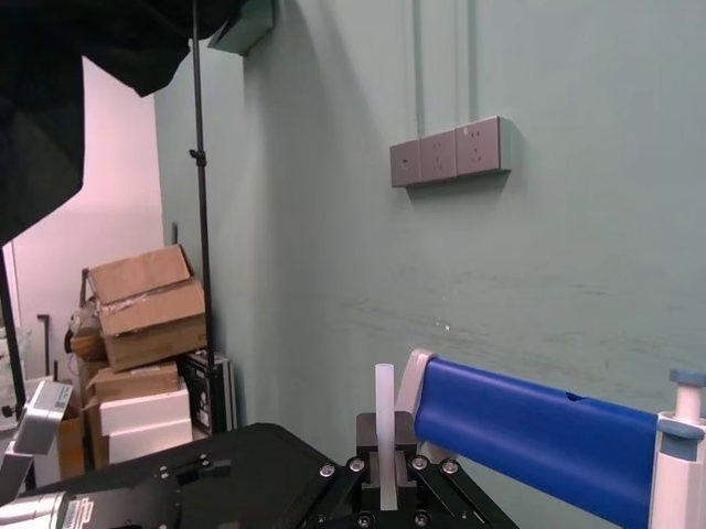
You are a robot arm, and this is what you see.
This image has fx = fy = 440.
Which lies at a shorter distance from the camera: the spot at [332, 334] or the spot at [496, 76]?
the spot at [496, 76]

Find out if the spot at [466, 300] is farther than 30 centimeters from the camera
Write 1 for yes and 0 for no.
1

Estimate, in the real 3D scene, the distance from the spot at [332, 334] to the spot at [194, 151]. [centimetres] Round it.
60 centimeters

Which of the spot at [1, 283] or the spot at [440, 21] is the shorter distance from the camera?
the spot at [440, 21]

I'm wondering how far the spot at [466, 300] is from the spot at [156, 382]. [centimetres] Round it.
133 centimeters

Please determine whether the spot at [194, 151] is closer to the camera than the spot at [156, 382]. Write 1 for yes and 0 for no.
1

